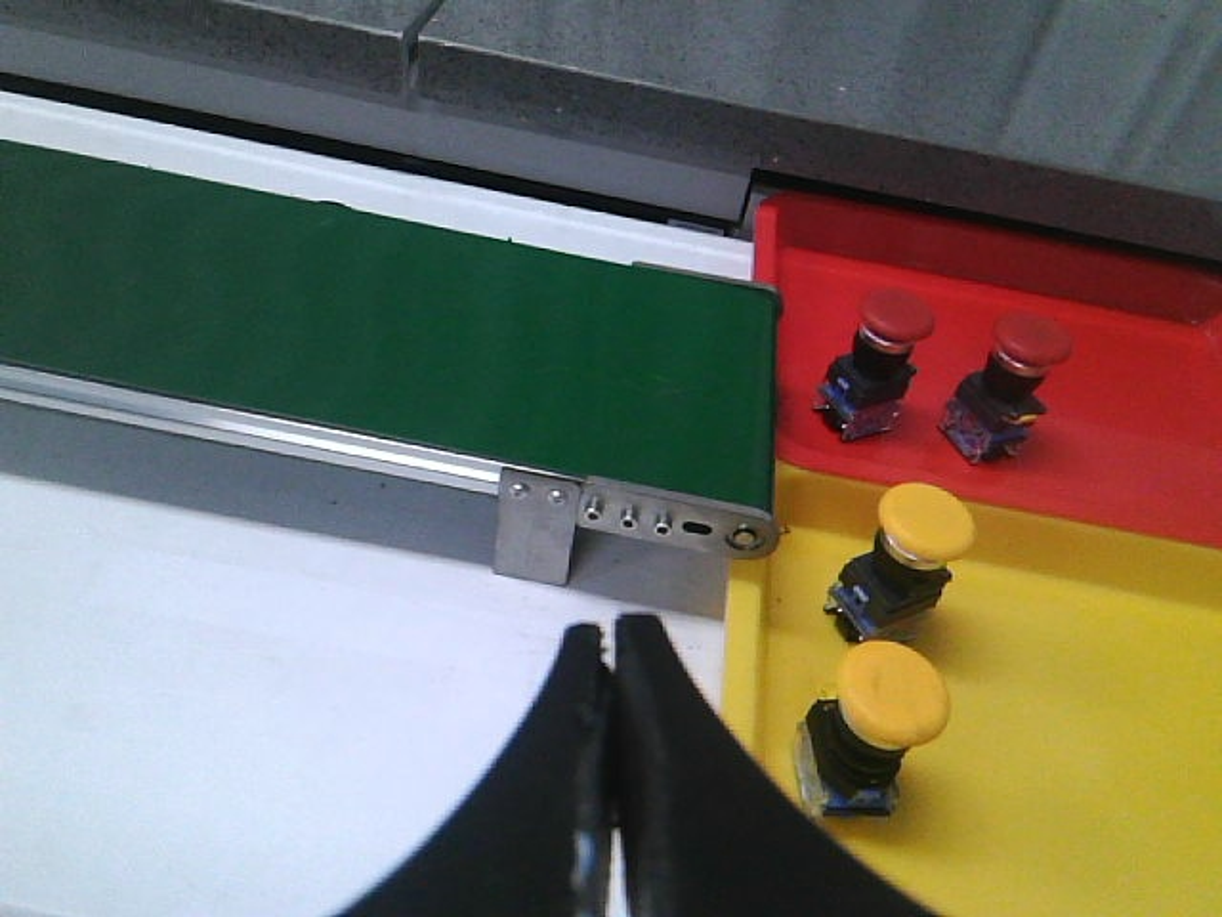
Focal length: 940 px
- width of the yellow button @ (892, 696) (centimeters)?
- 3.6 cm
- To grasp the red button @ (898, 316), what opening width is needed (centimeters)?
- 3.4 cm
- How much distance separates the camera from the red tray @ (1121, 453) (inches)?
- 20.7 in
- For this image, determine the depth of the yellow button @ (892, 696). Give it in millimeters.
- 311 mm
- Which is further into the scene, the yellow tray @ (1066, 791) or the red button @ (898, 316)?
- the red button
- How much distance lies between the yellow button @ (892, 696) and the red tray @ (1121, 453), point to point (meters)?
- 0.297 m
